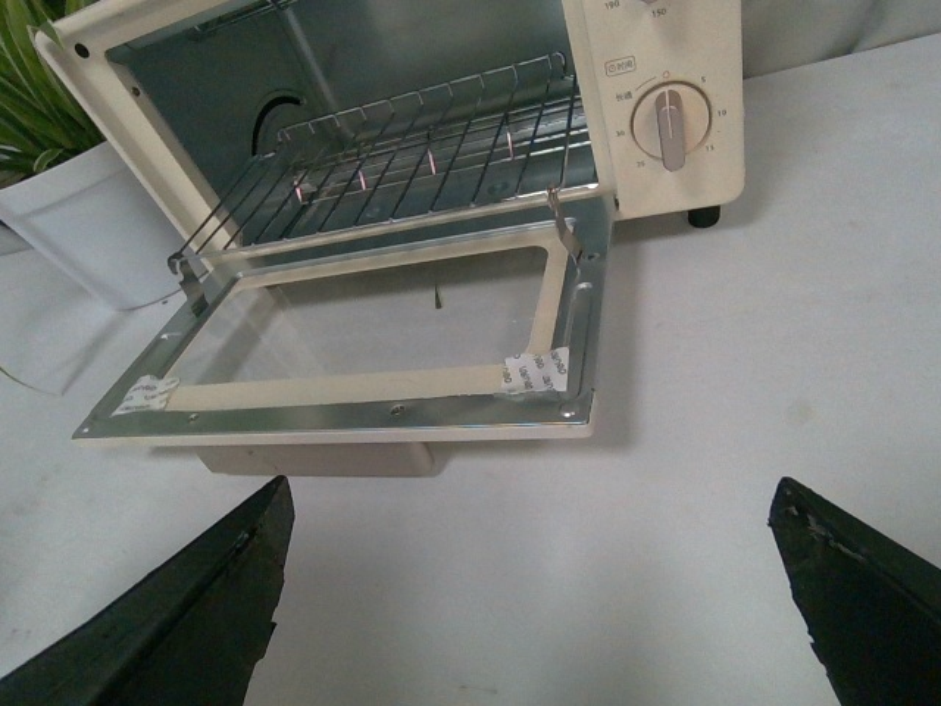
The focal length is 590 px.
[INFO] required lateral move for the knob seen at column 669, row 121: Right
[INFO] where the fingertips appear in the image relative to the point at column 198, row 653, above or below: Above
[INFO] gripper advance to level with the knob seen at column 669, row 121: 210 millimeters
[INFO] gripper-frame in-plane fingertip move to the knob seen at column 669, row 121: Right: 82 millimeters, then up: 31 millimeters
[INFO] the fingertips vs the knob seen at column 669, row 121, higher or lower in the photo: Lower
